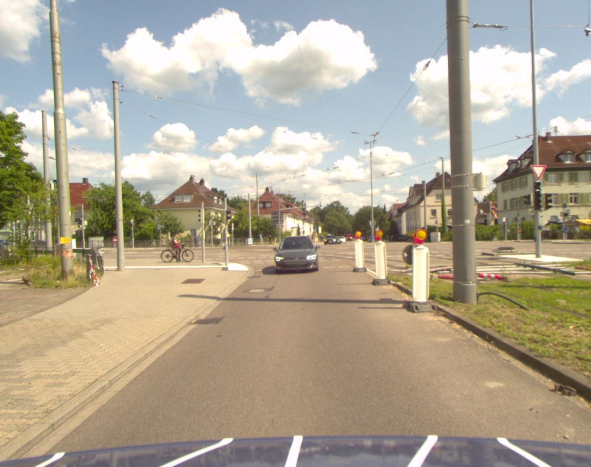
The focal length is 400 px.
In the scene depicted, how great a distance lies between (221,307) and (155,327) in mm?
2327

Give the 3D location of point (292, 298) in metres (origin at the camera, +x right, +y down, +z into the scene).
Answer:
(-0.08, 1.68, 10.26)

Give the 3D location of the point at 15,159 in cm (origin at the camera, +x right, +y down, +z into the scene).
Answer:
(-1506, -397, 2152)

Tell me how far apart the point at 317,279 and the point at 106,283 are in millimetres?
7445

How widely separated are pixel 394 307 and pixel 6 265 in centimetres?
2009

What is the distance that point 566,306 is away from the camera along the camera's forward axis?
8.34 m

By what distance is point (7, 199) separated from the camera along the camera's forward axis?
76.0 ft

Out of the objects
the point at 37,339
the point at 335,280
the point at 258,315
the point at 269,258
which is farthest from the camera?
the point at 269,258

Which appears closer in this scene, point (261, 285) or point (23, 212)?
point (261, 285)

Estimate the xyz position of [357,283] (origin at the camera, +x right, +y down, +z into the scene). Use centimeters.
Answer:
(195, 157, 1243)

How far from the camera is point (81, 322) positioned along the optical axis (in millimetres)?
8019

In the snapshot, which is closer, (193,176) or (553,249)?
(553,249)

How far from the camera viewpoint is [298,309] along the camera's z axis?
8929 mm

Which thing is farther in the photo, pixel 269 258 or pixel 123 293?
pixel 269 258

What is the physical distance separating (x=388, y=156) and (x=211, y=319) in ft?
52.8

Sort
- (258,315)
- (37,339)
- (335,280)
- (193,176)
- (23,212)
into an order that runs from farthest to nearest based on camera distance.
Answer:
(193,176)
(23,212)
(335,280)
(258,315)
(37,339)

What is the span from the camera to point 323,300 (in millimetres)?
9674

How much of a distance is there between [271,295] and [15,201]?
16059 millimetres

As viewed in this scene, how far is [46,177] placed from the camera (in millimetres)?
23312

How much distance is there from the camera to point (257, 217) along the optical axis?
65457 mm

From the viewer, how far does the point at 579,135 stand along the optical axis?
6258cm

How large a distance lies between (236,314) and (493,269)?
1123cm

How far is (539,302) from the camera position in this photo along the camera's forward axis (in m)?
8.73
